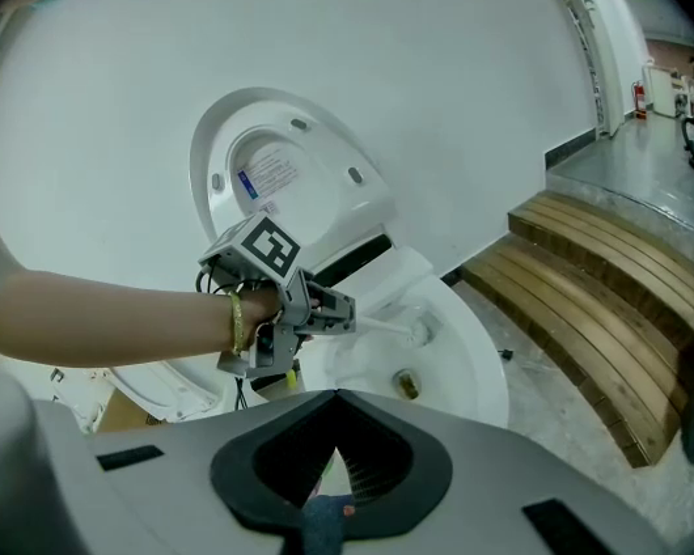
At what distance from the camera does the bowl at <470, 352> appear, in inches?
11.8 in from the camera.
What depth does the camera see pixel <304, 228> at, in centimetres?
Close to 49.2 cm.
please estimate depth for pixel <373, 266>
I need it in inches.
Maybe 18.7 in.
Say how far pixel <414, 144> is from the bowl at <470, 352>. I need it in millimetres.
Around 638 mm, point to point.
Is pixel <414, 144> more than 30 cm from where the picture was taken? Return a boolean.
true
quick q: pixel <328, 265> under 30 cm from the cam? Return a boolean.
false
